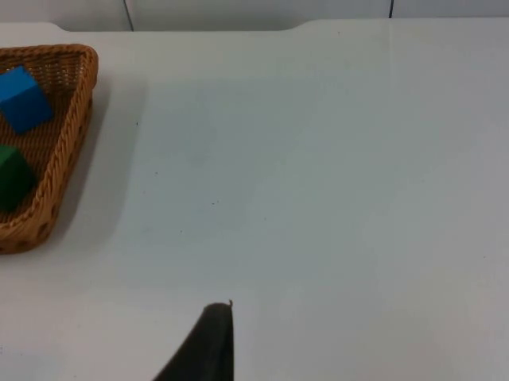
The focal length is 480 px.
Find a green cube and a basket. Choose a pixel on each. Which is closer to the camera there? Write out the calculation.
Green cube: pixel (17, 175), depth ≈ 50.5 cm
Basket: pixel (64, 69), depth ≈ 61.5 cm
Depths: 50.5 < 61.5
Closer: green cube
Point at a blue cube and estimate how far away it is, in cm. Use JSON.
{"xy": [25, 107], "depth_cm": 57.1}
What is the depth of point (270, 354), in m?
0.401
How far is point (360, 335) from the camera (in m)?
0.405
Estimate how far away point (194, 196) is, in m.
0.519
